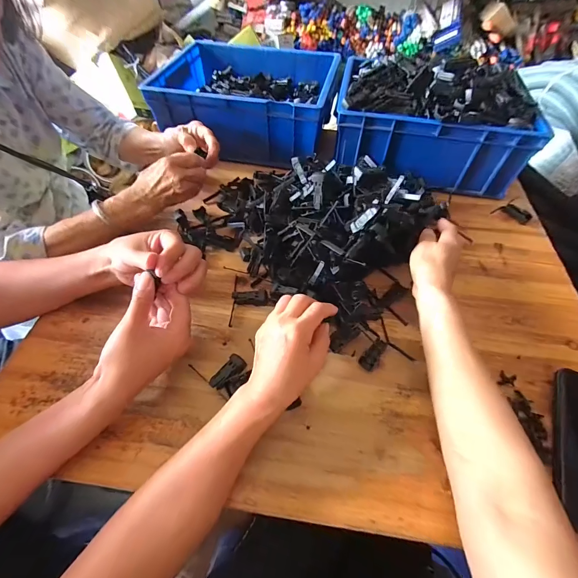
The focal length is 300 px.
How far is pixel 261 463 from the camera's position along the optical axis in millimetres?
309

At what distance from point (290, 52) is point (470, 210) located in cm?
52.3

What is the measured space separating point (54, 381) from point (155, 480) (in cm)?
19.5

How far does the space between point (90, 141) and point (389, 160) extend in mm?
615

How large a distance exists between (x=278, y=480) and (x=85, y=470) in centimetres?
20.1

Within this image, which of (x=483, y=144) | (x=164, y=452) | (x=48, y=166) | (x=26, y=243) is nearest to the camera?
(x=164, y=452)

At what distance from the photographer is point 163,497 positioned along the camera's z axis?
0.258 m

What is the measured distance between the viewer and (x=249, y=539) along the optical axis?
1.332 feet

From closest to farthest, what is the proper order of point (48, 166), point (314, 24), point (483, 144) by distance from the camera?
point (483, 144) → point (48, 166) → point (314, 24)

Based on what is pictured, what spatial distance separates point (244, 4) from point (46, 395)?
1.945 metres

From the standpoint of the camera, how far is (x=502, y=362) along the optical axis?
15.12 inches

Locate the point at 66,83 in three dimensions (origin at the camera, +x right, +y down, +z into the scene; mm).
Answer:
(-432, -400, 588)

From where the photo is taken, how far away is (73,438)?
10.96 inches

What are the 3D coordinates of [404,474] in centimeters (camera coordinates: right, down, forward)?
(11.8, 19.0, 31.0)

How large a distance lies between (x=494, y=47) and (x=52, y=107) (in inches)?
70.04

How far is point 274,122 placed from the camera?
1.810 ft

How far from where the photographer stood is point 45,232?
1.454 ft

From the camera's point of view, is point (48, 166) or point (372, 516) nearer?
point (372, 516)

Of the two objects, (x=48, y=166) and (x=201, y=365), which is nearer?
(x=201, y=365)

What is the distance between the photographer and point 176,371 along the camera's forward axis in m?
0.368

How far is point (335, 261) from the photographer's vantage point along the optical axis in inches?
16.23

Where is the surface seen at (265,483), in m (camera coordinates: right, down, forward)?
(-0.023, 0.194, 0.302)

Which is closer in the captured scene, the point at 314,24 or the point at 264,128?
the point at 264,128
